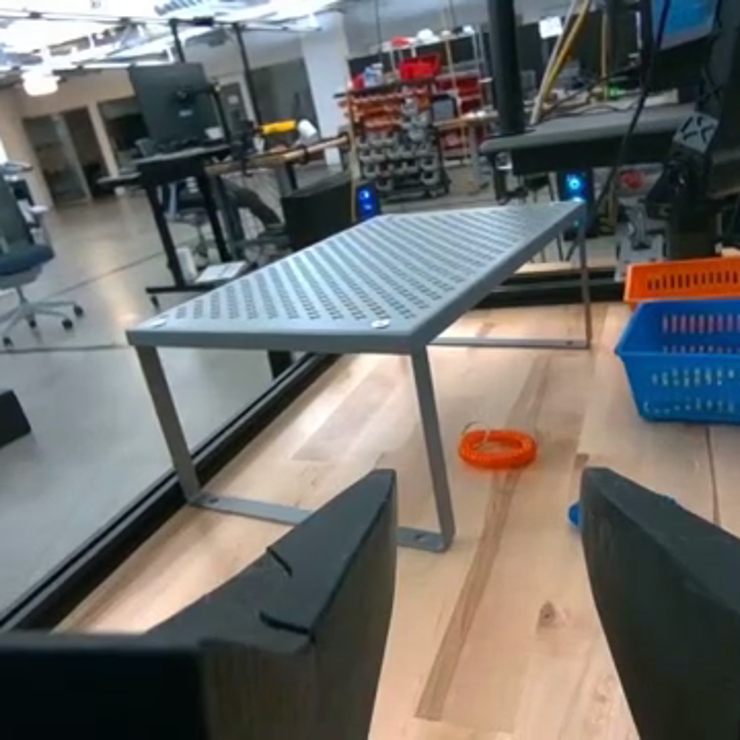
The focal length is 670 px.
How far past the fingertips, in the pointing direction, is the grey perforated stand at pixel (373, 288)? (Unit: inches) 12.6 inches
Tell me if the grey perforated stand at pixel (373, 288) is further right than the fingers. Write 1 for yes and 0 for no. 0
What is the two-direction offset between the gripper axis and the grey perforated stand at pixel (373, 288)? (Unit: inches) left by 1.9 inches and down by 1.4 inches
